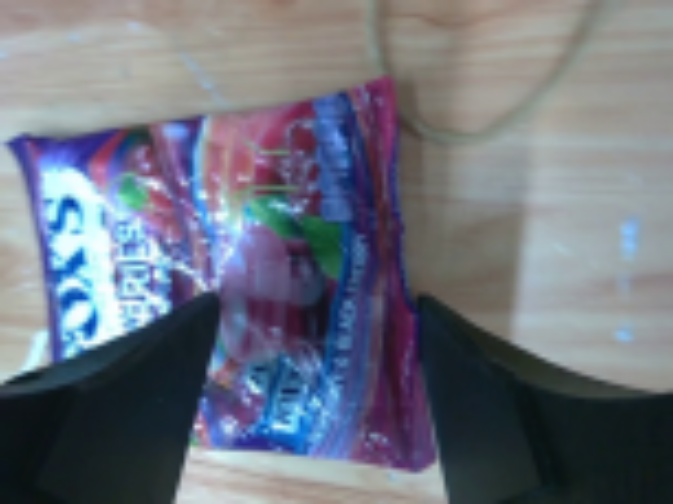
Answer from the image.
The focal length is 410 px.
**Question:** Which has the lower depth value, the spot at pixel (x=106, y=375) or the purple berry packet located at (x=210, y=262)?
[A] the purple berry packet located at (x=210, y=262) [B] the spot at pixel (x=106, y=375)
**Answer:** B

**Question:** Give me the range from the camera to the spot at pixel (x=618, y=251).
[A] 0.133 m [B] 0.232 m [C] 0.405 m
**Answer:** A

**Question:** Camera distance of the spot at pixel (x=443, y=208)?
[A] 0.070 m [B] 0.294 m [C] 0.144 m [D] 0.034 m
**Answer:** C

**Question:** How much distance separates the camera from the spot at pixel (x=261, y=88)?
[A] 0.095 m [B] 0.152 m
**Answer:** B

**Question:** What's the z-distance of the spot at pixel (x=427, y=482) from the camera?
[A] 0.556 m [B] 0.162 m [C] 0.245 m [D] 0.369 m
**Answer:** B

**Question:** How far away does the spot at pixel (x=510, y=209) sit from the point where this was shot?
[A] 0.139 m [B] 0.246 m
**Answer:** A

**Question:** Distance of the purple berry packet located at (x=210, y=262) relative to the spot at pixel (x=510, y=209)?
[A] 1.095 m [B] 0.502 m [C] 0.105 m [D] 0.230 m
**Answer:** C

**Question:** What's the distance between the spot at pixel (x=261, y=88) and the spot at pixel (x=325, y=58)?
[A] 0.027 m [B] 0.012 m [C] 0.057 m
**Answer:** A

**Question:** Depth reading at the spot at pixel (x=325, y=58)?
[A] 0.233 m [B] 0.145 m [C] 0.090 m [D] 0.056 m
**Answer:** B

